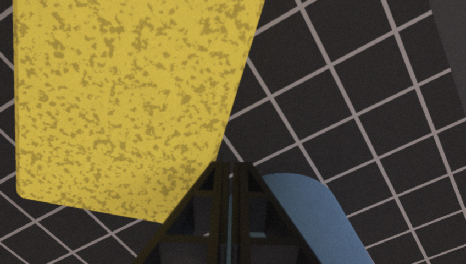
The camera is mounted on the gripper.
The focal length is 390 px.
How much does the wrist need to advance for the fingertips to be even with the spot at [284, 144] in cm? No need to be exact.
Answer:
4 cm.
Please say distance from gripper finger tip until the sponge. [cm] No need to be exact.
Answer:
4 cm.
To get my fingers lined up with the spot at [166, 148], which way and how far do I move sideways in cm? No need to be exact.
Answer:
Left 2 cm.
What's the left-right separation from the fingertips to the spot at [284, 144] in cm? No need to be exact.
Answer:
Right 2 cm.
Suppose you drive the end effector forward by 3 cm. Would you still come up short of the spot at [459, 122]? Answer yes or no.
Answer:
Yes.
